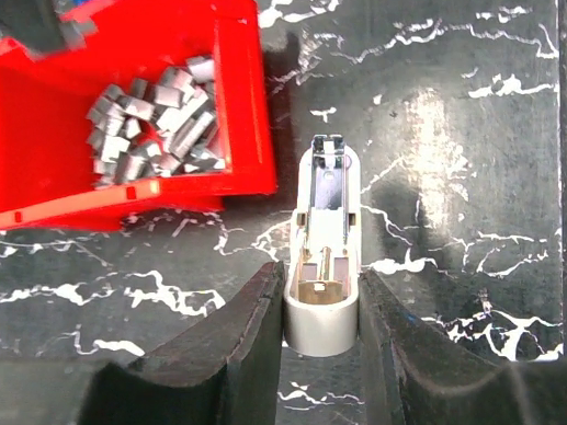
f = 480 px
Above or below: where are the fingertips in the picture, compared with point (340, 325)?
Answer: The fingertips appear above point (340, 325) in the picture.
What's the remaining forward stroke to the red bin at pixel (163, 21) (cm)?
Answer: Approx. 18.8 centimeters.
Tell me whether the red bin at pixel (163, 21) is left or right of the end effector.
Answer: My answer: left.
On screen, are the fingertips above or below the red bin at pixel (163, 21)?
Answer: The fingertips appear below the red bin at pixel (163, 21) in the image.
